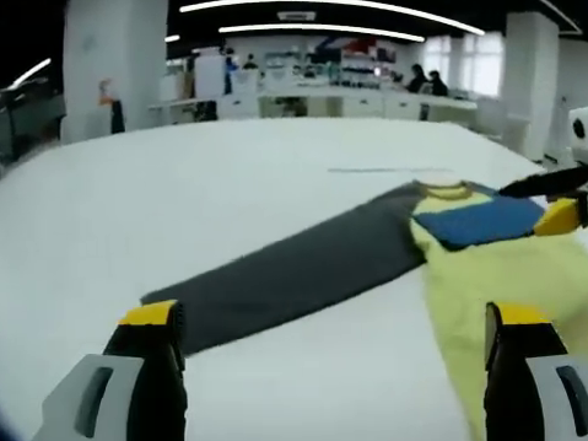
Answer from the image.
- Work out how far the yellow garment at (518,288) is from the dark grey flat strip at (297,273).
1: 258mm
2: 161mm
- 1
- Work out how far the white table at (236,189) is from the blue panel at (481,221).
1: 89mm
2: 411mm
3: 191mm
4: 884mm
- 2
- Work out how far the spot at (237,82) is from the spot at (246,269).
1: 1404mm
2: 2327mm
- 2
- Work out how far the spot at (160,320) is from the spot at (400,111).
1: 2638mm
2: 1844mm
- 1
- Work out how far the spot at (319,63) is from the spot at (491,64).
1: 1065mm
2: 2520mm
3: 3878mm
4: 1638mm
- 3
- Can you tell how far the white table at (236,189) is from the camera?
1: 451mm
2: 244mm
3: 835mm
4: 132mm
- 1
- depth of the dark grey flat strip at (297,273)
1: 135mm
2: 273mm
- 2
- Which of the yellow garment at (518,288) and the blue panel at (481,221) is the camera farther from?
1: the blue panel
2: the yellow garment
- 1
